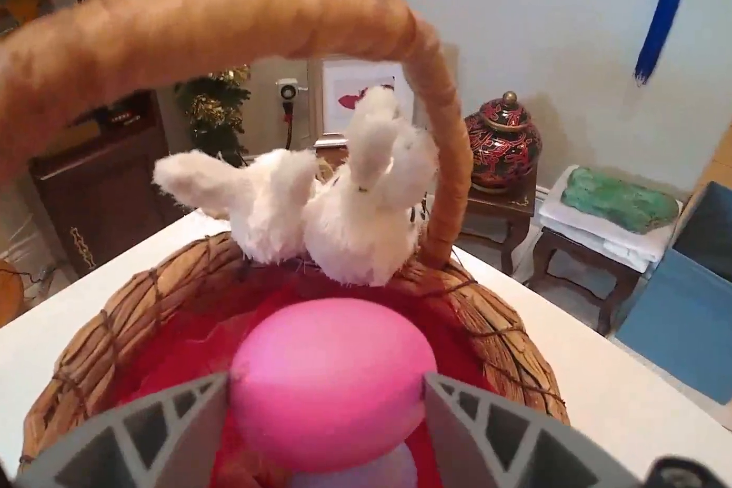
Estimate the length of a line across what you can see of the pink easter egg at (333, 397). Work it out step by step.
True size ≈ 4.1 cm
Edges: (333, 298), (333, 470)
Apparent size = 470 − 298 = 172 px
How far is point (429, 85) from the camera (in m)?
0.141
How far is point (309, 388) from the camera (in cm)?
10.8
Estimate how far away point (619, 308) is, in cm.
124.4
